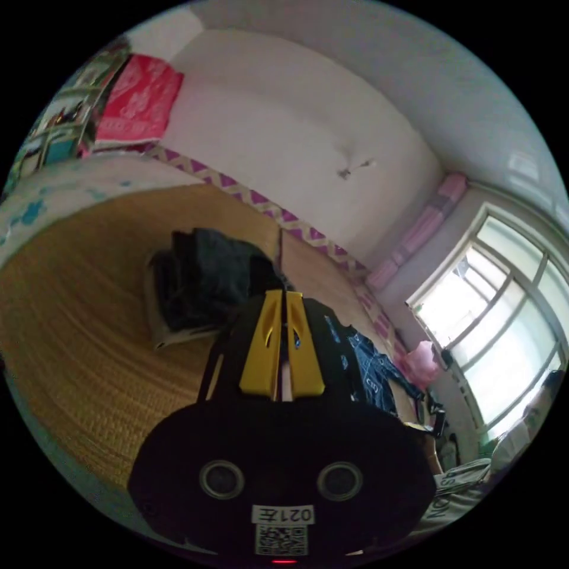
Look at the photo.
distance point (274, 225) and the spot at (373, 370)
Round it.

167 cm

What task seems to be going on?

Clothes seem to be being folded and stacked on a bed.

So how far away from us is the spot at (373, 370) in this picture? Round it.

87 cm

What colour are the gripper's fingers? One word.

Yellow

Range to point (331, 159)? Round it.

152 cm

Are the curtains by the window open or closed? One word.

Open

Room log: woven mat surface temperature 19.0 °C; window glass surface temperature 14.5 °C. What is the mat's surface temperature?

19.0 °C

